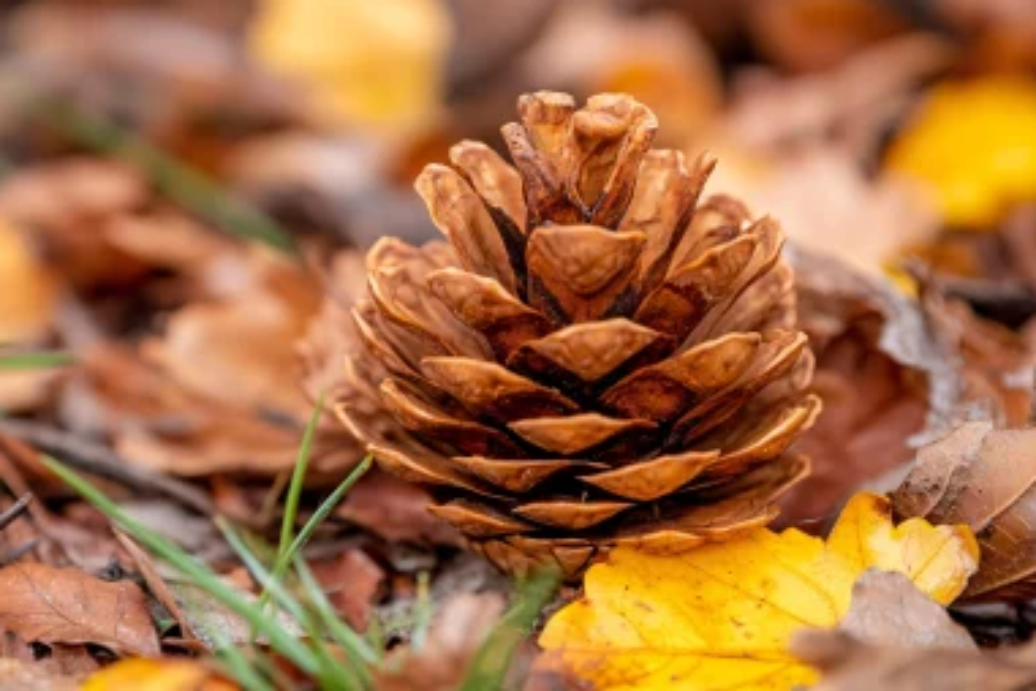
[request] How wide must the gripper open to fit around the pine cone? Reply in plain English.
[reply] About 6.2 centimeters.
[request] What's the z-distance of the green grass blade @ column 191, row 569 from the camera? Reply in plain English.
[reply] The camera is 26.0 centimeters from the green grass blade @ column 191, row 569.
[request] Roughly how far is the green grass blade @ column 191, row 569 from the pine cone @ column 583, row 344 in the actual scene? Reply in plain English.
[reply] About 5.7 centimeters.
